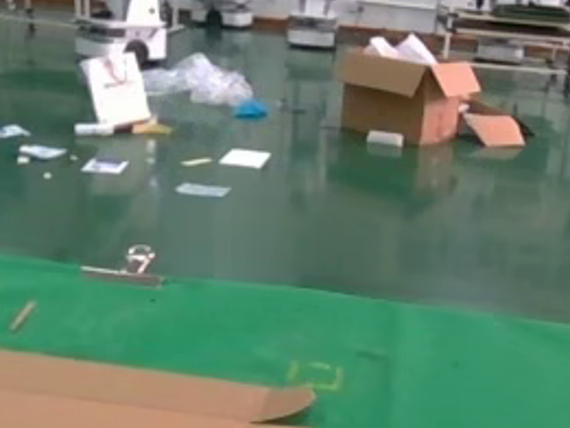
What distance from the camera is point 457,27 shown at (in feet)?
17.687

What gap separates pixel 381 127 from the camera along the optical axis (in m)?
4.147

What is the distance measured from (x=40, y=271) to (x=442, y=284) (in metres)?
2.074

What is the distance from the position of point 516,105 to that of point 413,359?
4367mm

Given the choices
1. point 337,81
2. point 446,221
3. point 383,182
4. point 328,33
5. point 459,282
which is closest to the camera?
point 459,282

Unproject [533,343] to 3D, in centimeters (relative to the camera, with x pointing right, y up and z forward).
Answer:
(19.9, -10.3, 66.5)

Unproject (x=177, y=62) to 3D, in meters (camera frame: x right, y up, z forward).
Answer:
(-0.614, 0.875, 5.213)

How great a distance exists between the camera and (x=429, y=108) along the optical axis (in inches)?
155.99

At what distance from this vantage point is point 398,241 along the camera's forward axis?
2996mm

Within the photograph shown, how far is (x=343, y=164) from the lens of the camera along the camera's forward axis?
12.235ft

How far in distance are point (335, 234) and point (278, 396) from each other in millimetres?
2463

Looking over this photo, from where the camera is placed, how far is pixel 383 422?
0.546 m

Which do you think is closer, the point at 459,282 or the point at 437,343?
the point at 437,343

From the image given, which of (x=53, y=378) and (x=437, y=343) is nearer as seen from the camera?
(x=53, y=378)

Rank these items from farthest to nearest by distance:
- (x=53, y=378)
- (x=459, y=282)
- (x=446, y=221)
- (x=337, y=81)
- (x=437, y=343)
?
(x=337, y=81) > (x=446, y=221) > (x=459, y=282) > (x=437, y=343) > (x=53, y=378)

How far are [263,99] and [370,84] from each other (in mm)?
725

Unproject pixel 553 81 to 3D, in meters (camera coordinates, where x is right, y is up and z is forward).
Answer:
(1.692, 0.828, 5.383)

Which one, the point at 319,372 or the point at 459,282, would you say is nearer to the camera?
the point at 319,372

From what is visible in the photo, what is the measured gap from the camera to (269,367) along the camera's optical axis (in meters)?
0.608

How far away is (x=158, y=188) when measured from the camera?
10.869 feet

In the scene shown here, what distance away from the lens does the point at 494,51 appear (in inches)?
218.10

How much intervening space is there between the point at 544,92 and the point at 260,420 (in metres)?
4.929

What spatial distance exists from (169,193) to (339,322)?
103.69 inches
